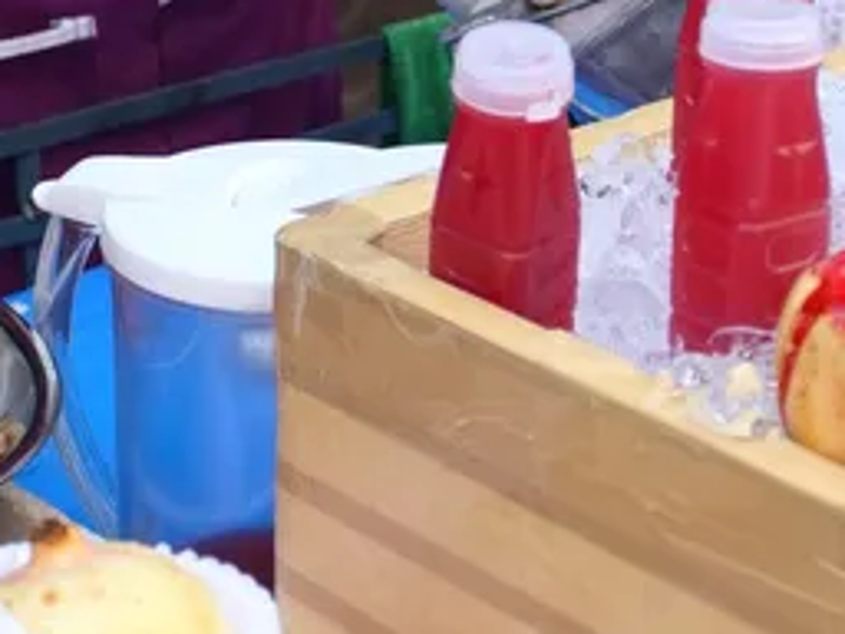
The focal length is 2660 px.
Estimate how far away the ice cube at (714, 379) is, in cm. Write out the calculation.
Endpoints: (663, 372), (775, 372)
True size ≈ 4.8 cm
Apparent size = 775 - 663 = 112 px
Distance from the camera = focal length × true size / apparent size = 2660 × 4.8 / 112 = 114.0 cm
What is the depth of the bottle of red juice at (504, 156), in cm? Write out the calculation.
Endpoints: (515, 20), (502, 308)
True size ≈ 13.2 cm
Apparent size = √((515 - 502)² + (308 - 20)²) = 288 px
Distance from the camera = focal length × true size / apparent size = 2660 × 13.2 / 288 = 121.9 cm
